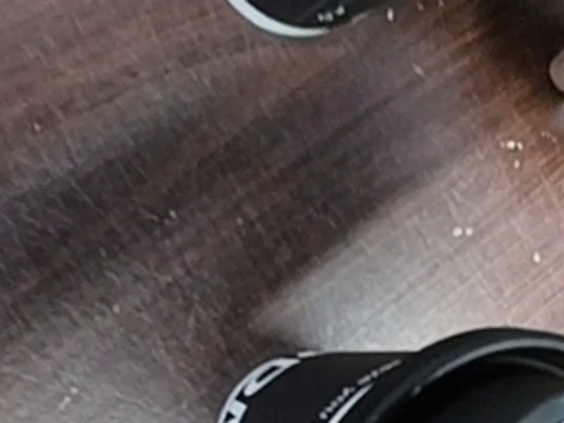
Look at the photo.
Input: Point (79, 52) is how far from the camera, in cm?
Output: 20
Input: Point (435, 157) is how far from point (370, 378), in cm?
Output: 14
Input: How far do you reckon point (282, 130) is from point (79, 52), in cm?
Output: 8
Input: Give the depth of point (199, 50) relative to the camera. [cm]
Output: 22
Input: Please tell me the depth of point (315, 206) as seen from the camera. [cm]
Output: 23
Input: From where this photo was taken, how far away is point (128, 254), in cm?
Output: 20
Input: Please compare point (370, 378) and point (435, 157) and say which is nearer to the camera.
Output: point (370, 378)
